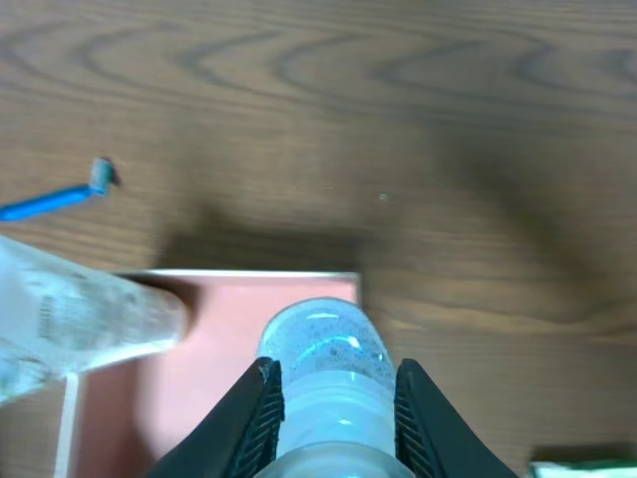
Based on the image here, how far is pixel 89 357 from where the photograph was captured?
0.791ft

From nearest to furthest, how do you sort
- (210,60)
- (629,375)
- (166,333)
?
(166,333) → (629,375) → (210,60)

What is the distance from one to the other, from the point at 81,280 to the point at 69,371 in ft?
0.156

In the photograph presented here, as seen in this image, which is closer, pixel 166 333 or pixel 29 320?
pixel 29 320

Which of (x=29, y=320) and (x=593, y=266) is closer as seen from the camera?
(x=29, y=320)

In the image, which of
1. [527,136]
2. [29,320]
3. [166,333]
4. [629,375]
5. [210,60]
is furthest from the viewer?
[210,60]

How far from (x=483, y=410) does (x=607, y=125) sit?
29.2 centimetres

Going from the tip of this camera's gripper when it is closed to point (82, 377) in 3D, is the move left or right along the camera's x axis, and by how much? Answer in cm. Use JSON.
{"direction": "left", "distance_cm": 16.1}

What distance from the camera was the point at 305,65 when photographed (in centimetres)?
42.8

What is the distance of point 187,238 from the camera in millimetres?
398

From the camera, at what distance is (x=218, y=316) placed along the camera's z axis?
382 millimetres

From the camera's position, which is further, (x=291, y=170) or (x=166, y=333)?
(x=291, y=170)

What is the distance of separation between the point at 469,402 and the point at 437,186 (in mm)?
191

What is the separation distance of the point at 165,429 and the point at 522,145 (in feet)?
1.338

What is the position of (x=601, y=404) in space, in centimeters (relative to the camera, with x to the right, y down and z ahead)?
(23.7, 13.8, 35.0)

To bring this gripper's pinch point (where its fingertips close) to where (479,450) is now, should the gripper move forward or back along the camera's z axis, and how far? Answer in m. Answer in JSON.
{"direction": "back", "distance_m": 0.035}

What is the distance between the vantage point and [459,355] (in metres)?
0.364

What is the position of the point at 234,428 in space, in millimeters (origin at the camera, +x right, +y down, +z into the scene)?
(-13, 30, 69)

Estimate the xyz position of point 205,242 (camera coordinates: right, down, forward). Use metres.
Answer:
(-0.103, 0.003, 0.397)

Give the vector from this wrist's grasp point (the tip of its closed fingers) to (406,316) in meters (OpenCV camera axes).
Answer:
(0.074, 0.033, 0.279)

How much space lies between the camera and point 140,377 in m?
0.372

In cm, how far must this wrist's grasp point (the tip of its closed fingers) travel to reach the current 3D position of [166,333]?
26.5

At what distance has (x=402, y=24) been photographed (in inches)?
17.02

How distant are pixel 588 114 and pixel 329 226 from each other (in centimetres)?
27.2

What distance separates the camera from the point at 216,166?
411mm

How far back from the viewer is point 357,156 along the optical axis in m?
0.406

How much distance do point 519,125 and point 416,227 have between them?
0.144 m
